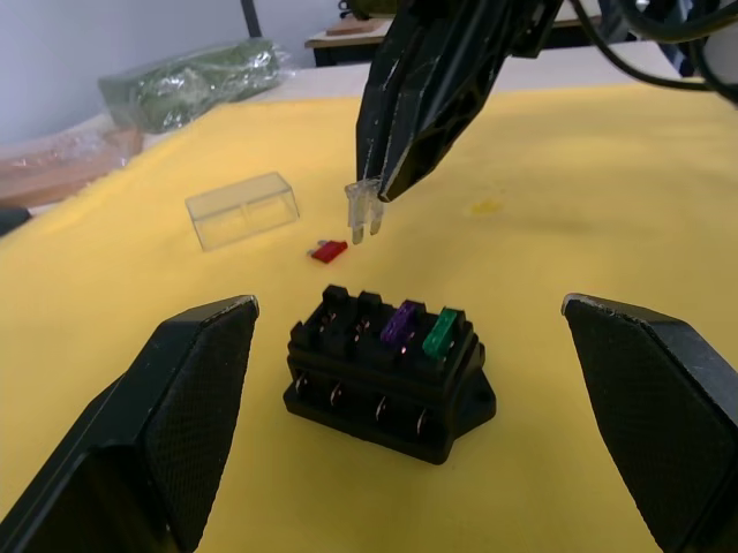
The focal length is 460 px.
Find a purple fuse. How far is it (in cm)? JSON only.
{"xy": [400, 324], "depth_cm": 15.5}
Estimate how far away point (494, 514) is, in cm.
13.1
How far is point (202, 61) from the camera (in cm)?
60.7
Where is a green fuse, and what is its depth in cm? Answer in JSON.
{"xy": [442, 333], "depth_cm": 14.9}
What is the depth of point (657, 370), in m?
0.070
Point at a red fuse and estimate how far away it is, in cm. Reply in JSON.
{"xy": [330, 250], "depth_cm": 26.1}
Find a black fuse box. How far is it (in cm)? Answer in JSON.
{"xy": [386, 376], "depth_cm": 14.8}
